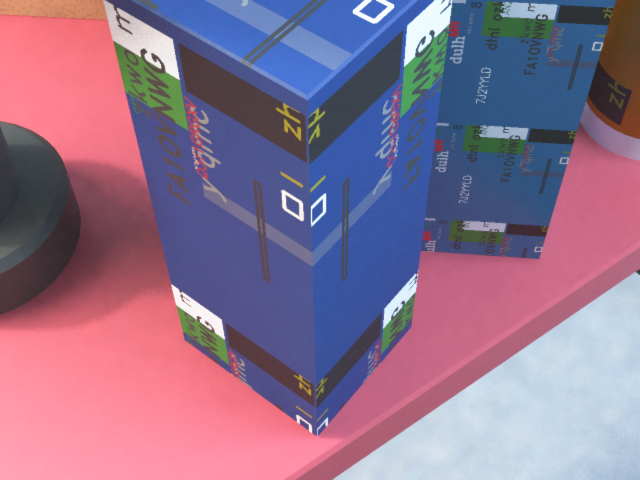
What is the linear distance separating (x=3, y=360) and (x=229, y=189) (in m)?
0.178

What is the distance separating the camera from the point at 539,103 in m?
0.374

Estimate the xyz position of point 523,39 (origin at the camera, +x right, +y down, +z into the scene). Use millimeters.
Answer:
(73, -72, 349)

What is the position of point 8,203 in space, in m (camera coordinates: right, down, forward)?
(-0.137, -0.016, 0.428)

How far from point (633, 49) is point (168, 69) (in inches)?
9.88

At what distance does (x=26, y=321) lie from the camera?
438mm

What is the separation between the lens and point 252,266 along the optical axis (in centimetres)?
33.2

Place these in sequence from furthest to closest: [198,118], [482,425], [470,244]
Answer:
[482,425], [470,244], [198,118]

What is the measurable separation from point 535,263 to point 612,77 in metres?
0.097

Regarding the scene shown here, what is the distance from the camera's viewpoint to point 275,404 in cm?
41.0

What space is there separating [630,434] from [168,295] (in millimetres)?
1113

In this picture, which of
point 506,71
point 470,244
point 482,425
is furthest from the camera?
point 482,425

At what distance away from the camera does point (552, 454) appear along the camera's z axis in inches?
54.46

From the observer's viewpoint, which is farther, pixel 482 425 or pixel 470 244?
pixel 482 425

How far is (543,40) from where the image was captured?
1.145 feet

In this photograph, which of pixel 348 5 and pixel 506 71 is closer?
pixel 348 5

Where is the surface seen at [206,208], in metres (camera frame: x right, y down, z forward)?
(-0.038, -0.010, 0.325)

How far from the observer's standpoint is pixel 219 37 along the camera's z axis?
257mm

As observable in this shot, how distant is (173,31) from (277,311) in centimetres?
11.7

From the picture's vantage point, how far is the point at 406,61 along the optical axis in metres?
0.281

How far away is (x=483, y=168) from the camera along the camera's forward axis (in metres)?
0.407

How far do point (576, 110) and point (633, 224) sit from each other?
0.114 metres
